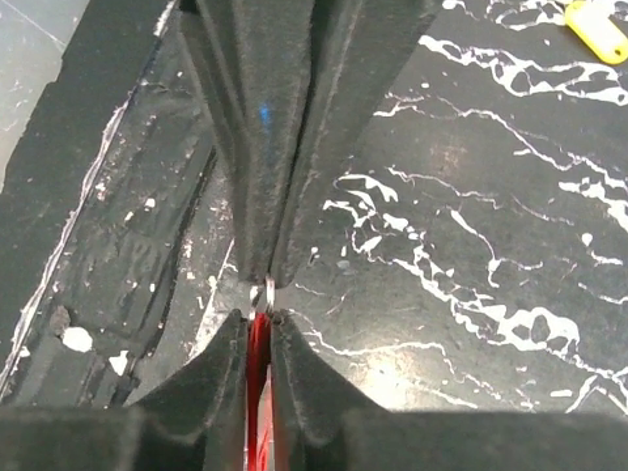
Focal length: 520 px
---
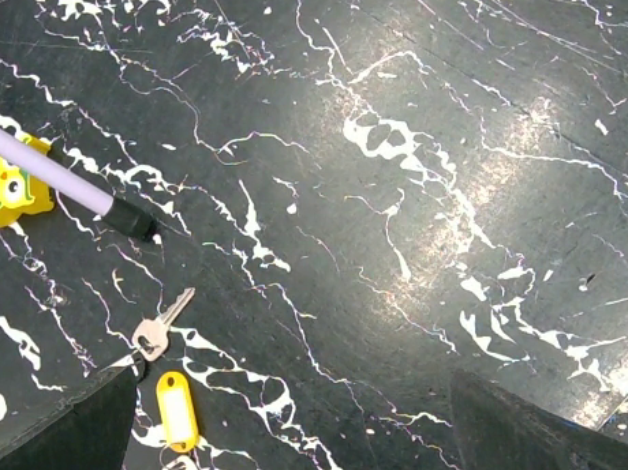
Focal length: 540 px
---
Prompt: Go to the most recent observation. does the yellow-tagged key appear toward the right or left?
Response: left

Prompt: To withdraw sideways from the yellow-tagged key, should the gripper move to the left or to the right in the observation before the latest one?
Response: left

